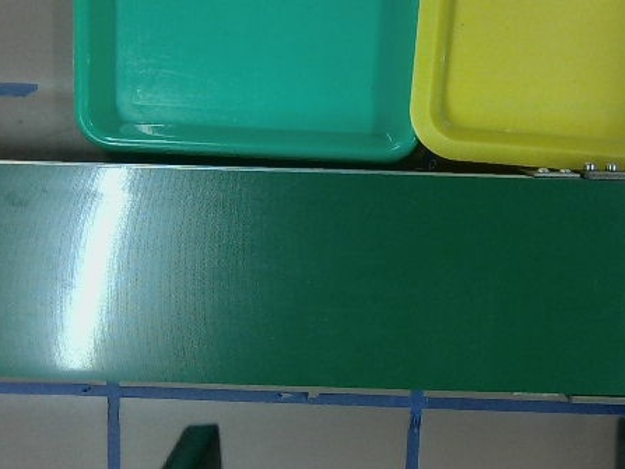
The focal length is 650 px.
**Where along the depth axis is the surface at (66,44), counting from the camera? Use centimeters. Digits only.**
49.8

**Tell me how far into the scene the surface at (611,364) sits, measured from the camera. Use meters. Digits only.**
0.434

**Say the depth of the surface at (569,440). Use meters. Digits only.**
0.520

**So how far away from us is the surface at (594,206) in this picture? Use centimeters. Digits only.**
41.8

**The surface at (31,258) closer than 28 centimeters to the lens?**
No

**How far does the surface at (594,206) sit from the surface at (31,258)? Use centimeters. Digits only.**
38.1

